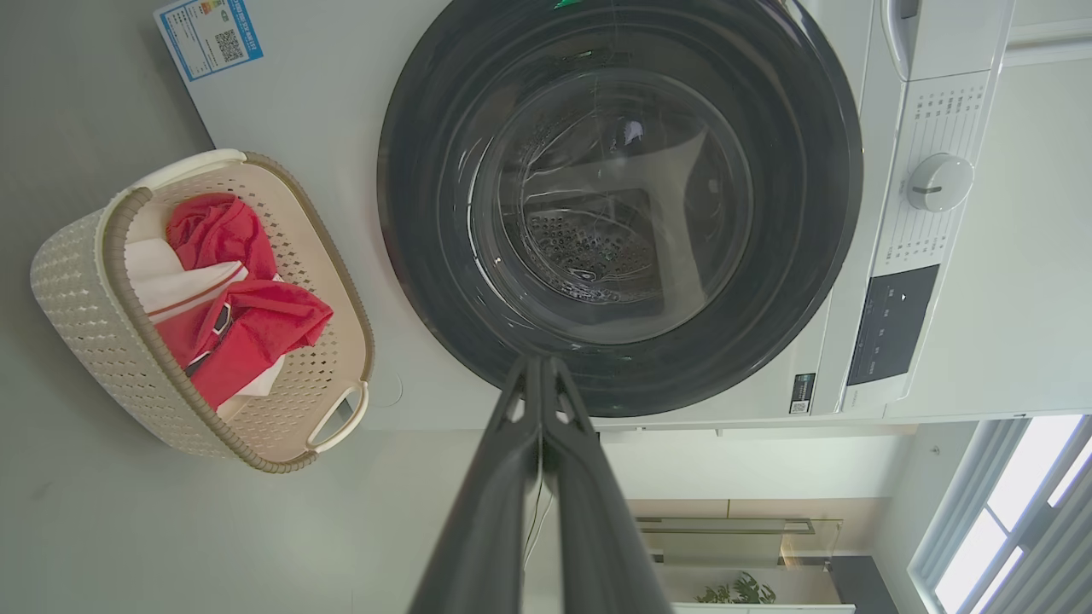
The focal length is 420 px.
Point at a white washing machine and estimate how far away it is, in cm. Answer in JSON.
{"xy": [619, 184], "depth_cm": 44.9}
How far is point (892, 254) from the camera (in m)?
0.411
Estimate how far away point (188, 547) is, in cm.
42.7
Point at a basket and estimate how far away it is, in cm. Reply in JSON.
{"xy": [263, 436], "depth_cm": 44.0}
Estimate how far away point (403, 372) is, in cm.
55.5
